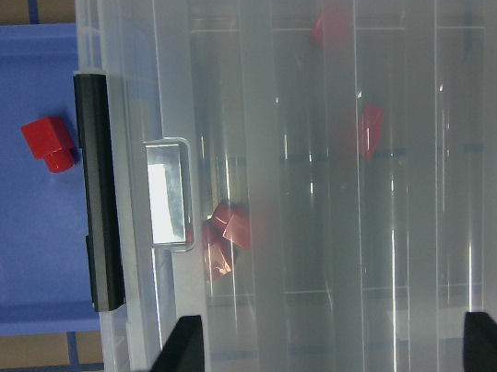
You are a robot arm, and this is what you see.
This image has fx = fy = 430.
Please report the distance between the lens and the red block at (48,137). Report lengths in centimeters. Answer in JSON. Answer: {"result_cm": 45}
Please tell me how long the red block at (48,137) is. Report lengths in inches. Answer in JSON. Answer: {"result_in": 2}
